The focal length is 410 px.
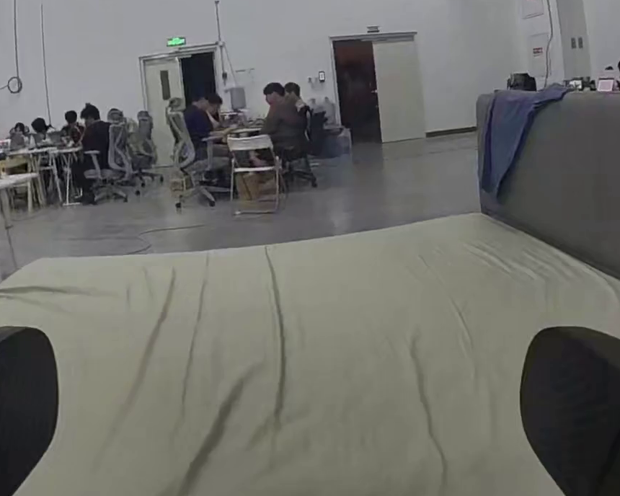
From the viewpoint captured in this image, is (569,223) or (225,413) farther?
(569,223)

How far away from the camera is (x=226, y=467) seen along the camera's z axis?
646 mm

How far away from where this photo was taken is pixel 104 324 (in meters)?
1.084

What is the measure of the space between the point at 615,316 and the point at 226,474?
90.4cm

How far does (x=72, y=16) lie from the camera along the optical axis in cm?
594.3

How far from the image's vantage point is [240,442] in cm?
70.2

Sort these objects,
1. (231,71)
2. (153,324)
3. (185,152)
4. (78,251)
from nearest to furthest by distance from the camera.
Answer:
1. (153,324)
2. (78,251)
3. (185,152)
4. (231,71)

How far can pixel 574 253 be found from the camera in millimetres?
1147

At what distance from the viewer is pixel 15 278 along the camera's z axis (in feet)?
4.456

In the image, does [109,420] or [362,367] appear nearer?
[109,420]

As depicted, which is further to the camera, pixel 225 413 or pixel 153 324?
pixel 153 324

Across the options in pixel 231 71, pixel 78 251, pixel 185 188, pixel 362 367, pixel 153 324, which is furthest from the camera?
pixel 231 71

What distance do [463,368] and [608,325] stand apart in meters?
0.377

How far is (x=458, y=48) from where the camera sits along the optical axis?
7116 mm

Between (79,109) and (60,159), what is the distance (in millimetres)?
2538

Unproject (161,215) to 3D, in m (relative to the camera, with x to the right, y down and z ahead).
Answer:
(-1.586, -0.294, 4.221)

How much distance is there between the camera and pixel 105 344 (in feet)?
3.243

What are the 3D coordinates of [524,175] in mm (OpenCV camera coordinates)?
(762, -216, 1325)

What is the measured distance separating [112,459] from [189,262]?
37.60 inches

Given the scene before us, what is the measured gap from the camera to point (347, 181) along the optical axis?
5055 millimetres

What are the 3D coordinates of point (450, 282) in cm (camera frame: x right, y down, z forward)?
(41.1, 11.7, 118.6)

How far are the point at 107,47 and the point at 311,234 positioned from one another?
5806mm

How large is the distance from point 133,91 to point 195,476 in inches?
293.09
